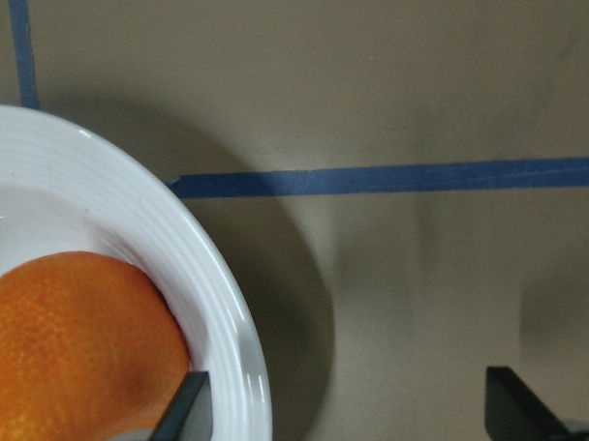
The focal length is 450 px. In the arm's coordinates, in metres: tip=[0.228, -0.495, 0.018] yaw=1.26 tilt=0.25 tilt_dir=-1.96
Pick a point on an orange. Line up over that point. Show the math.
Orange: pixel (95, 357)
Where the gripper would land: (355, 354)
Offset right in the image ~ -0.073 m
Offset up in the image ~ 0.017 m
Image right, in the arm's axes = (cos(yaw), sin(yaw)) = (cos(1.26), sin(1.26)) = (0.306, 0.952)
Image up, in the arm's axes = (-sin(yaw), cos(yaw)) = (-0.952, 0.306)
Move = offset right * image right + offset up * image up = -0.073 * (0.306, 0.952) + 0.017 * (-0.952, 0.306) = (-0.039, -0.064) m
New position = tip + move = (0.228, -0.495) + (-0.039, -0.064) = (0.189, -0.559) m
Length of the move = sqrt((-0.039)**2 + (-0.064)**2) = 0.075 m
Already lined up (within 0.02 m)? 0.075 >= 0.02, so no
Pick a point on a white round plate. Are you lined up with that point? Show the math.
White round plate: pixel (76, 194)
Where the gripper would land: (355, 354)
Offset right in the image ~ -0.100 m
Offset up in the image ~ 0.068 m
Image right, in the arm's axes = (cos(yaw), sin(yaw)) = (cos(1.26), sin(1.26)) = (0.306, 0.952)
Image up, in the arm's axes = (-sin(yaw), cos(yaw)) = (-0.952, 0.306)
Move = offset right * image right + offset up * image up = -0.100 * (0.306, 0.952) + 0.068 * (-0.952, 0.306) = (-0.095, -0.074) m
New position = tip + move = (0.228, -0.495) + (-0.095, -0.074) = (0.133, -0.569) m
Length of the move = sqrt((-0.095)**2 + (-0.074)**2) = 0.120 m
Lined up (within 0.02 m)? 0.120 >= 0.02, so no
